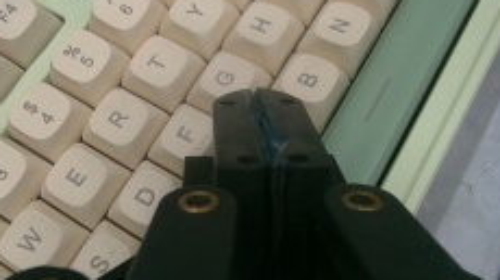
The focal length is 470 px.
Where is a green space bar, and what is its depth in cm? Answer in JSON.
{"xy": [364, 133], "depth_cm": 11.6}
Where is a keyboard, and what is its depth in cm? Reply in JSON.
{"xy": [175, 3], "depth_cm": 13.4}
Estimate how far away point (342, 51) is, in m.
0.125
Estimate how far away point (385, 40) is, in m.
0.125
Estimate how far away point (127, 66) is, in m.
0.132
